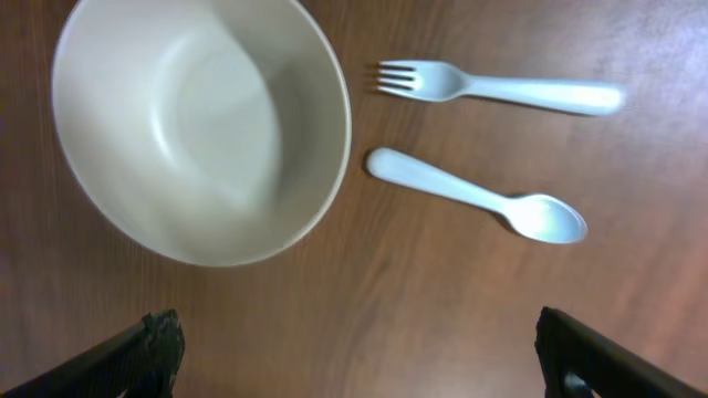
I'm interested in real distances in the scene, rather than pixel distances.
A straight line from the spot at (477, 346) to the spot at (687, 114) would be 23cm long.
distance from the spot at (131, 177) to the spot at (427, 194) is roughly 21cm
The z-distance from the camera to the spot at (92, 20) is 20cm.
